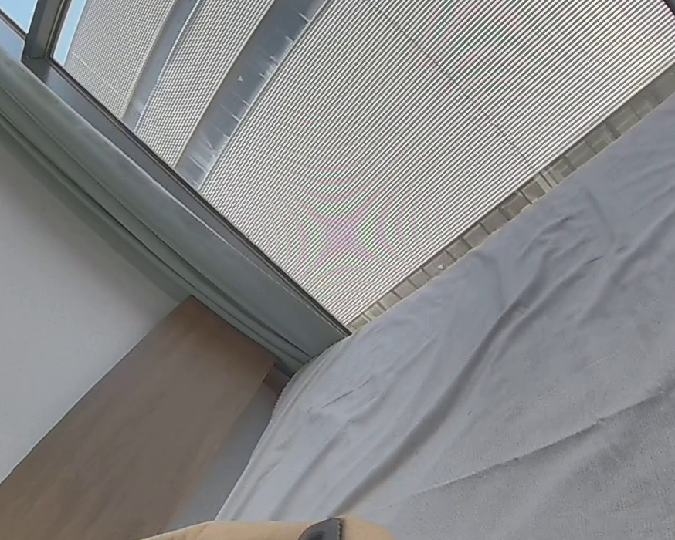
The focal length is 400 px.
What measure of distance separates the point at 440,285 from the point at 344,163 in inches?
17.50

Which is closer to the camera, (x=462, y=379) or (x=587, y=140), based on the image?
(x=462, y=379)

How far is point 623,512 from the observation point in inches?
9.08

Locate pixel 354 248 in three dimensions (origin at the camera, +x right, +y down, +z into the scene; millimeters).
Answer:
(51, -67, 1242)

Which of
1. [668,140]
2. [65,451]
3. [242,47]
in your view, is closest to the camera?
[668,140]

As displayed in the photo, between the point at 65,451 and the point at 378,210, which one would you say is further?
the point at 378,210

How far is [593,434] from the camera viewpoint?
31.1 cm

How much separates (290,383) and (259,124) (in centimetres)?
84.1

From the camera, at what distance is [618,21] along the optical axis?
74.7cm

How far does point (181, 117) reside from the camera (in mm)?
1223

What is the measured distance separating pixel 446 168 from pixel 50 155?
1.318 metres

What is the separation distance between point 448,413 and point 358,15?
37.49 inches

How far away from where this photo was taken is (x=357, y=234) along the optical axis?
47.93 inches

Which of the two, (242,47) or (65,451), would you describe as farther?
(242,47)

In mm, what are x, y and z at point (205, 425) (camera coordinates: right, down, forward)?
(-398, 456, 1102)

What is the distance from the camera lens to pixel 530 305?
1.864 feet

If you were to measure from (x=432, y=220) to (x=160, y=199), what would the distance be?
2.759 feet

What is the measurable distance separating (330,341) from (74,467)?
0.848m

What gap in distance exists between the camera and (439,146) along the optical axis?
1029 mm

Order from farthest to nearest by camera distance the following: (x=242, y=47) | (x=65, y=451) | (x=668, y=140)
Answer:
(x=242, y=47) > (x=65, y=451) > (x=668, y=140)

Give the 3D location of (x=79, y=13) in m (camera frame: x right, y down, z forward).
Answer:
(-0.906, -0.933, 1.156)

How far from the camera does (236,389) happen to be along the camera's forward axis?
4.079 feet

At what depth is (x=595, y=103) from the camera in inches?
33.63
